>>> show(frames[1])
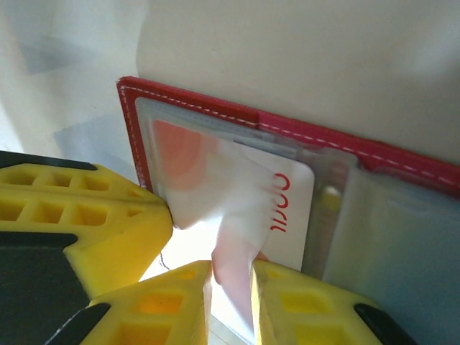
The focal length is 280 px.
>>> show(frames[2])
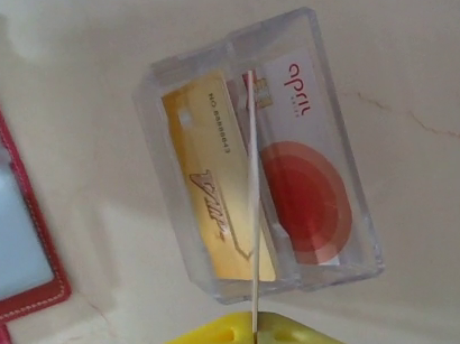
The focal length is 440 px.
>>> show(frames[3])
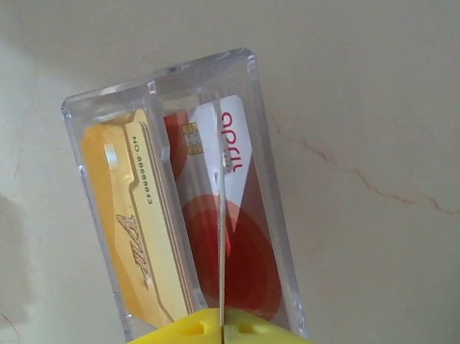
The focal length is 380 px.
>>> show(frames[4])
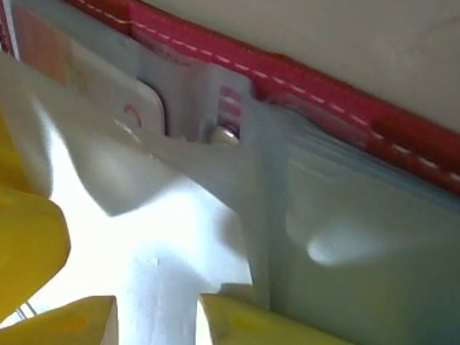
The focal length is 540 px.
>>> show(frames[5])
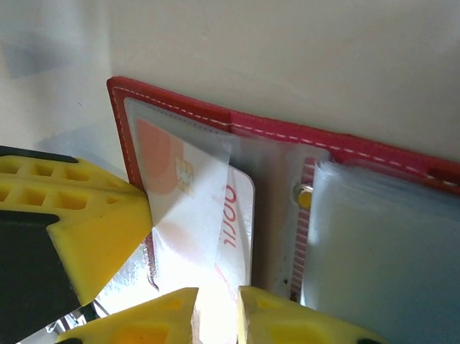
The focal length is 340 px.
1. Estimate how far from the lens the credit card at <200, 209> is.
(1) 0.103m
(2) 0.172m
1
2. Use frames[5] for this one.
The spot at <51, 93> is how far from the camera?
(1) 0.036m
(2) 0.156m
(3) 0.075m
2
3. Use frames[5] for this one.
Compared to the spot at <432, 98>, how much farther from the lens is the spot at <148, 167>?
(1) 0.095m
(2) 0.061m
2
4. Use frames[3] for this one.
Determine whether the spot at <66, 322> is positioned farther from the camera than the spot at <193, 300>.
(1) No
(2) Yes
2
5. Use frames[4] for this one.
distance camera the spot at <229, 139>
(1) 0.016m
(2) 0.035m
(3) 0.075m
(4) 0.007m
3
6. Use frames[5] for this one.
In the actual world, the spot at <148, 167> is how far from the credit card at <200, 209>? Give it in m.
0.027m
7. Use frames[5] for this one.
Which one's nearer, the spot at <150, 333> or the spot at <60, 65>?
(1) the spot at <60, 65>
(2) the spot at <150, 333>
2
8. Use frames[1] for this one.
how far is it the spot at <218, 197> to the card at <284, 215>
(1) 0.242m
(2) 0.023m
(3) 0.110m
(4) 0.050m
2
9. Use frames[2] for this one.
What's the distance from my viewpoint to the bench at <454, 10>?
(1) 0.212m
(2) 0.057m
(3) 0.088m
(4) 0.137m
1
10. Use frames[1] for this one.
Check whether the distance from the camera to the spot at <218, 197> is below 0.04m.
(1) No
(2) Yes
1
